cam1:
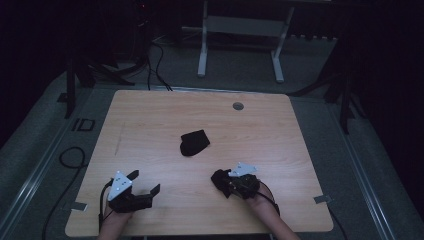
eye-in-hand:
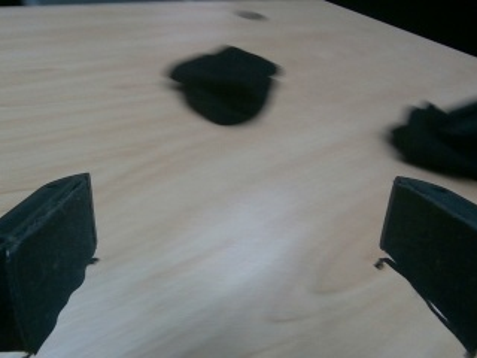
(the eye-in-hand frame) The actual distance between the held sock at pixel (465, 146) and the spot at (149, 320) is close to 10 inches.
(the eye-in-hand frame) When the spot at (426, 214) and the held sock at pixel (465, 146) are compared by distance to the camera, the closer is the spot at (426, 214).
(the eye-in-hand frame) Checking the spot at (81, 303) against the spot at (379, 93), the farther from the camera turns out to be the spot at (379, 93).
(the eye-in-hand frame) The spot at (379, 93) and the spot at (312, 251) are 10 inches apart.
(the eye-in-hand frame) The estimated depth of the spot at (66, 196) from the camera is 3 inches.
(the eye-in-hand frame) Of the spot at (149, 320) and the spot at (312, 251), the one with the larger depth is the spot at (312, 251).
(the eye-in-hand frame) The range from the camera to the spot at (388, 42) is 21 inches.
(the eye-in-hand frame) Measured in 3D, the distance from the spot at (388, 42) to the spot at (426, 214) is 21 inches.
